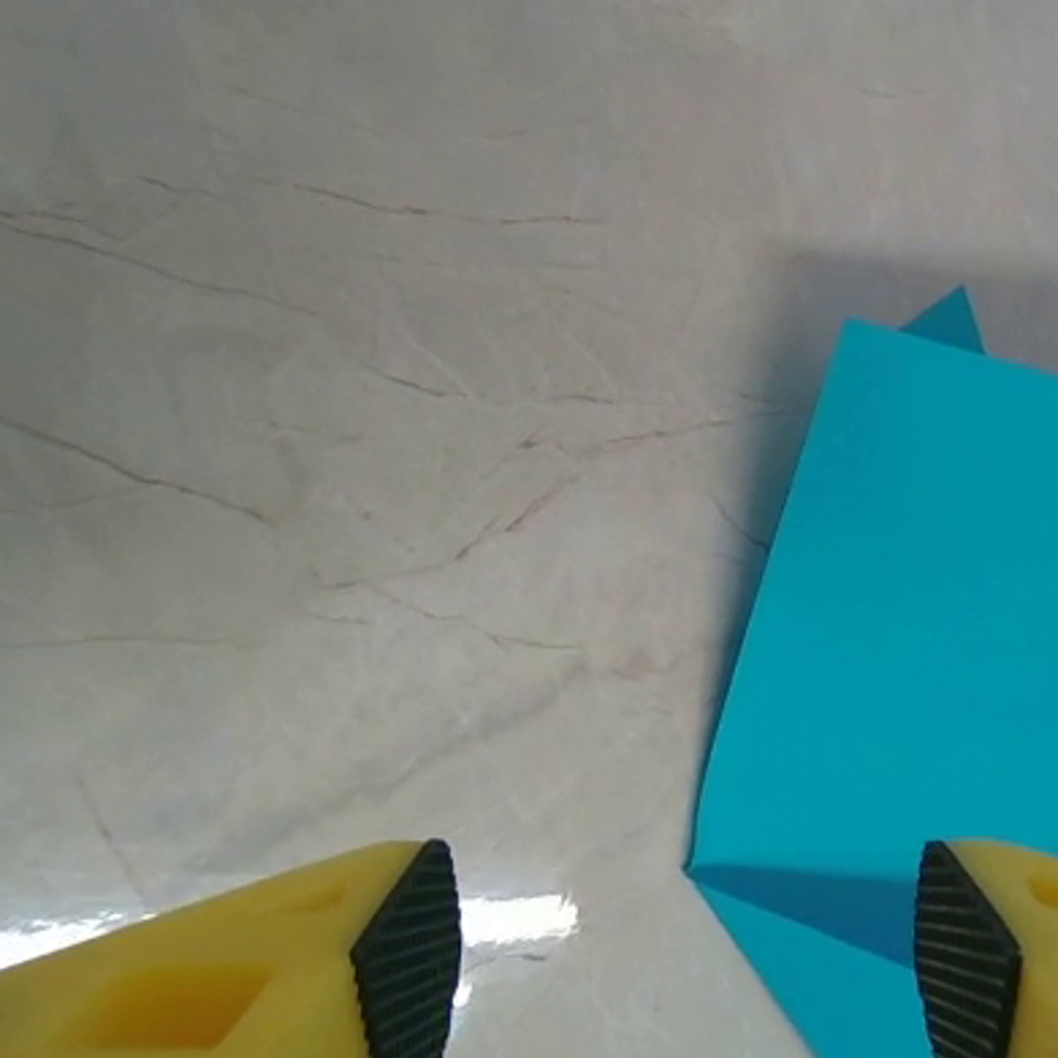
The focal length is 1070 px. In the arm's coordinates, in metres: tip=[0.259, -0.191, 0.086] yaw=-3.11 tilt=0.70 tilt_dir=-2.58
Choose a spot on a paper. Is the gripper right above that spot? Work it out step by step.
Paper: pixel (1021, 568)
Spot straight below the gripper: (389, 697)
Offset right in the image ≈ 0.097 m
Offset up in the image ≈ 0.012 m
Image right, in the arm's axes = (cos(yaw), sin(yaw)) = (cos(-3.11), sin(-3.11)) = (-1.000, -0.032)
Image up, in the arm's axes = (-sin(yaw), cos(yaw)) = (0.032, -1.000)
Move = offset right × image right + offset up × image up = 0.097 × (-1.000, -0.032) + 0.012 × (0.032, -1.000) = (-0.097, -0.015) m
Goal = tip + move = (0.259, -0.191) + (-0.097, -0.015) = (0.162, -0.206) m
Distance to move = √((-0.097)² + (-0.015)²) = 0.098 m
Lined up (within 0.02 m)? 0.098 ≥ 0.02, so no
